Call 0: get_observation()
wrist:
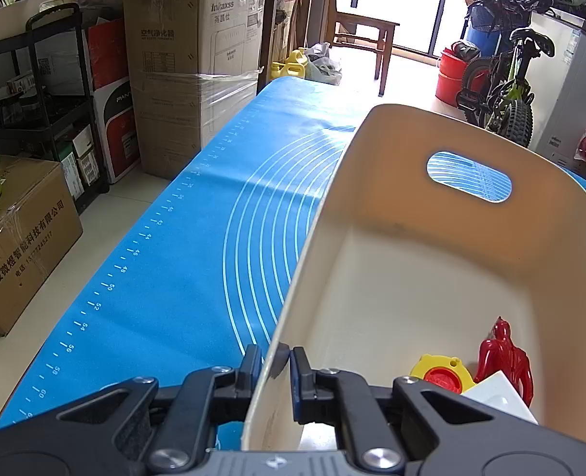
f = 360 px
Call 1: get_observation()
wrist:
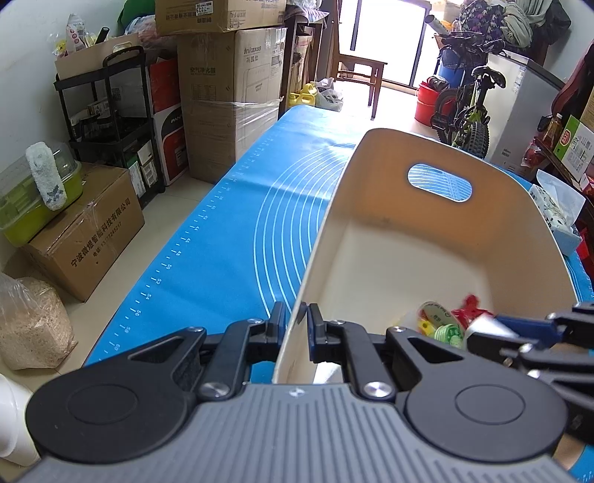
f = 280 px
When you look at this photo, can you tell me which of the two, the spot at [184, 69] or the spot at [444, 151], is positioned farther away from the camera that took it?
the spot at [184, 69]
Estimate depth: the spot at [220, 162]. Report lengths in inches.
40.6 in
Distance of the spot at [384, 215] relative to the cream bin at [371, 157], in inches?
3.2 in
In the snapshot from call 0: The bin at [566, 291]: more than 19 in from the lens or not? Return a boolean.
false
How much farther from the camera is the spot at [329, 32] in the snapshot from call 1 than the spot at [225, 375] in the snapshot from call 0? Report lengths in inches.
55.4 in
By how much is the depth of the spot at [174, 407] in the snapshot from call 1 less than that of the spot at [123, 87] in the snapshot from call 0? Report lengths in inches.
34.8 in
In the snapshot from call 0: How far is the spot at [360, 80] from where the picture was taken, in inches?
78.3 in
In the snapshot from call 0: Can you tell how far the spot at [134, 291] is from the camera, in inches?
10.1 in
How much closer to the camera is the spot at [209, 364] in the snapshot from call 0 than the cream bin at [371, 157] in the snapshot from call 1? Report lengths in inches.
2.3 in
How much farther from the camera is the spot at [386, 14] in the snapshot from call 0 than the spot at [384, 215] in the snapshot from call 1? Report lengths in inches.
90.0 in
